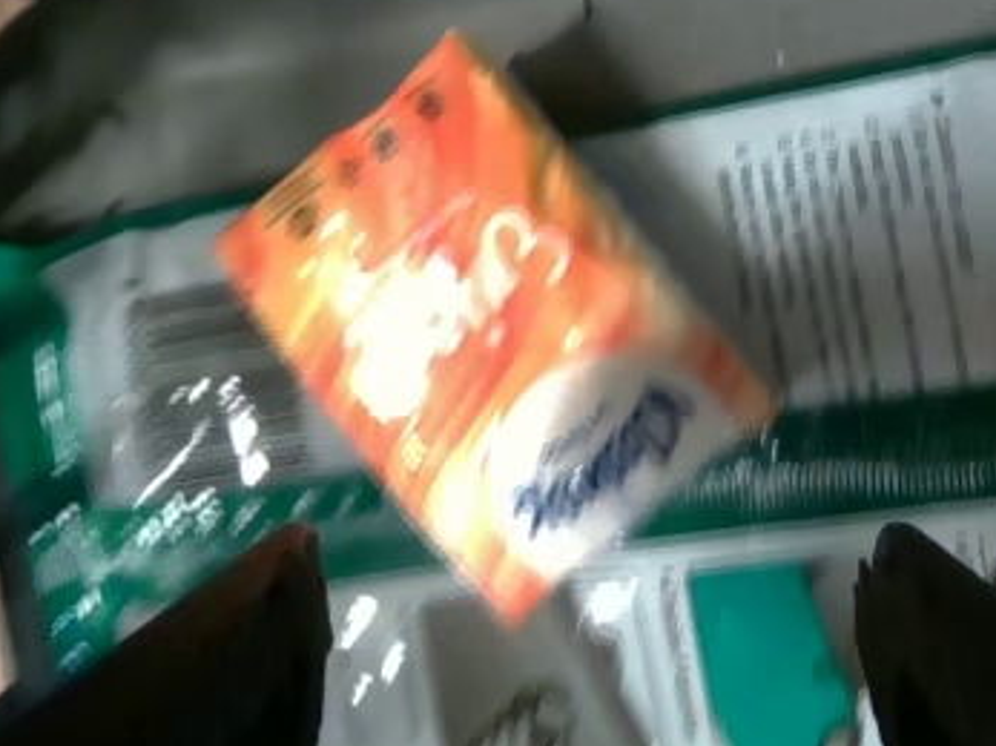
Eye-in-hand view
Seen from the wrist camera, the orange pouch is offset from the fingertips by 0.009 m left.
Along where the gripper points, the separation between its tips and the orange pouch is 0.039 m.
